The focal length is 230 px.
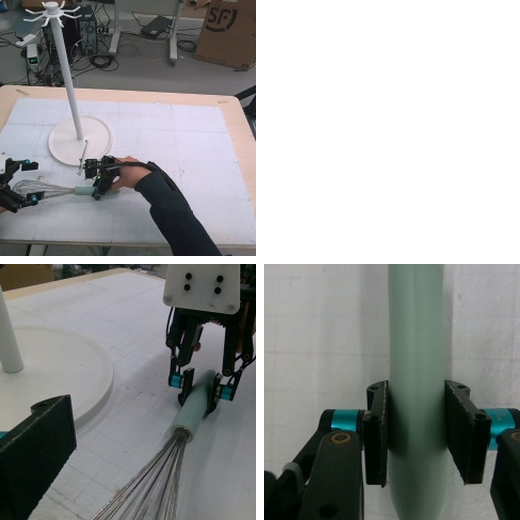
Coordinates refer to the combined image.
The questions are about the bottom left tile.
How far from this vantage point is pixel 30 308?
417mm

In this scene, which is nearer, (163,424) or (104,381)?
(163,424)

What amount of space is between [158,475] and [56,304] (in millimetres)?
379

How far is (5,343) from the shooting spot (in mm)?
240

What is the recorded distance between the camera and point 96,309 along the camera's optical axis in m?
0.44

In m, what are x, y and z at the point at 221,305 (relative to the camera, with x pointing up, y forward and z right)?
(0.059, 0.148, 0.063)

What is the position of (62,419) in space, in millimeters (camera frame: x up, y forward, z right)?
(-10, 87, -23)

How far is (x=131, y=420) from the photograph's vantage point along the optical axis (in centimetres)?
23.0

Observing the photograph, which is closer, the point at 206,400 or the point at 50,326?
the point at 206,400

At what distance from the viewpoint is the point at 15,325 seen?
362 mm

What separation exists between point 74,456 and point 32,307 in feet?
1.06

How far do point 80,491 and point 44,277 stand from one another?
6.645 feet

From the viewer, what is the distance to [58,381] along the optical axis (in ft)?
0.83

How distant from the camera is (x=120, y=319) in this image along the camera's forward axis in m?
0.42

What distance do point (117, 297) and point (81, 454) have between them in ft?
1.31

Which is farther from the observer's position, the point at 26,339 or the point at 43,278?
the point at 43,278

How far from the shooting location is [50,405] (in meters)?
0.08
